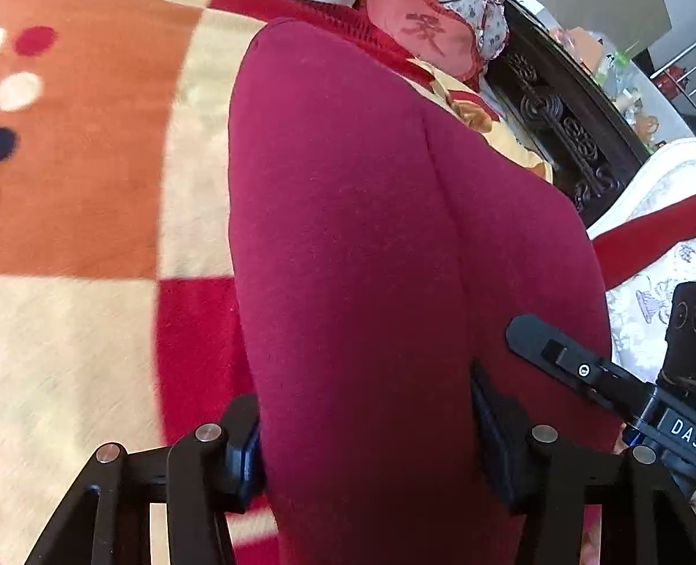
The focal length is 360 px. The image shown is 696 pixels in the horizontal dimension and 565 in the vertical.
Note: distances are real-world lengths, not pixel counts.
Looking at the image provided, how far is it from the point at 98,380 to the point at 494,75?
1.437 meters

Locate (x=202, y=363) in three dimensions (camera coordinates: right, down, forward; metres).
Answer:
(-0.074, 0.041, 0.169)

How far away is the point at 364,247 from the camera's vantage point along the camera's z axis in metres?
0.085

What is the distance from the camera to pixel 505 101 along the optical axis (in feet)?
3.614

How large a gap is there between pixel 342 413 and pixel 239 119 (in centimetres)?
9.5

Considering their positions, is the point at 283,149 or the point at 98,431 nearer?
the point at 283,149

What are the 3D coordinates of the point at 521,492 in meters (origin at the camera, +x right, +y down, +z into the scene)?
(0.036, 0.045, 0.060)

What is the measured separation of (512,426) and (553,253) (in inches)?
3.88

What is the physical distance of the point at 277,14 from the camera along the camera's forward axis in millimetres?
276

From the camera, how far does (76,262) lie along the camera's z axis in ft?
0.478

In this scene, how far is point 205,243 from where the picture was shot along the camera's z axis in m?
0.193

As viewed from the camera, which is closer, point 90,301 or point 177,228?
point 90,301

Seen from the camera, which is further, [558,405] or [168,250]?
[168,250]

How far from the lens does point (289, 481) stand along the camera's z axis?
73 millimetres

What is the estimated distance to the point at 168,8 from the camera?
198 mm

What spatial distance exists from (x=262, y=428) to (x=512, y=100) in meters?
1.370

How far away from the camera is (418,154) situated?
104 mm

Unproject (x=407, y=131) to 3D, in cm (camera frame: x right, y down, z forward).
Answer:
(1.8, -4.8, 10.5)

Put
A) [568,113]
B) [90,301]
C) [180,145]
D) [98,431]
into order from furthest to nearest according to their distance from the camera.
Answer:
[568,113], [180,145], [90,301], [98,431]

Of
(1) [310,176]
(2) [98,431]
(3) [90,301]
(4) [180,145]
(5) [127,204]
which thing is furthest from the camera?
(4) [180,145]

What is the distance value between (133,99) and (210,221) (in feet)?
0.333

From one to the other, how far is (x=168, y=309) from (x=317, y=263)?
0.403 ft

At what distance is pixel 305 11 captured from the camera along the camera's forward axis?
1.016 feet
